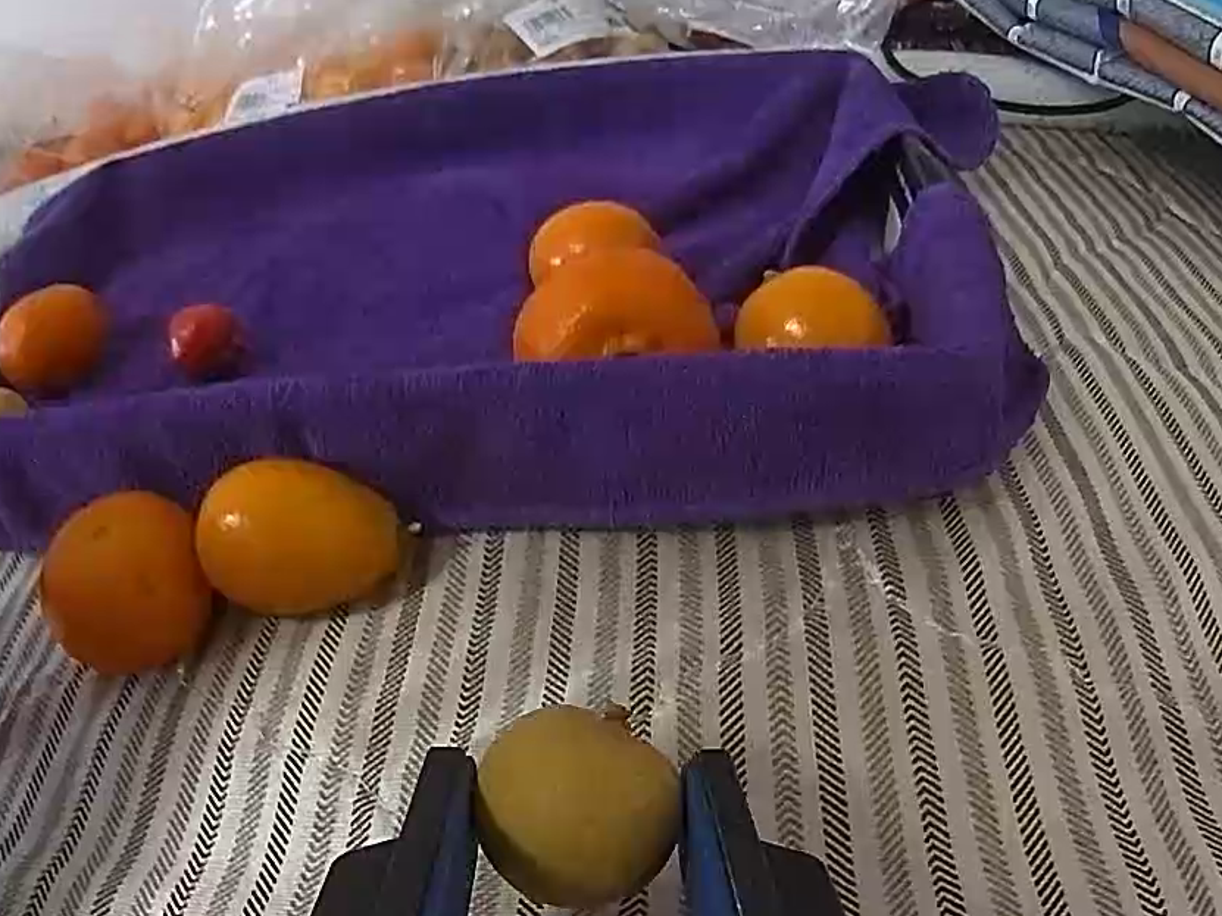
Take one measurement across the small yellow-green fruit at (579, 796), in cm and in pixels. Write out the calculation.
Physical span ≈ 2.6 cm
Edges: (579, 706), (579, 909)
Span in pixels = 909 - 706 = 203 px
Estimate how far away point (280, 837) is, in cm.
14.7
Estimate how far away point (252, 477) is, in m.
0.174
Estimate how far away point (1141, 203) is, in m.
0.260
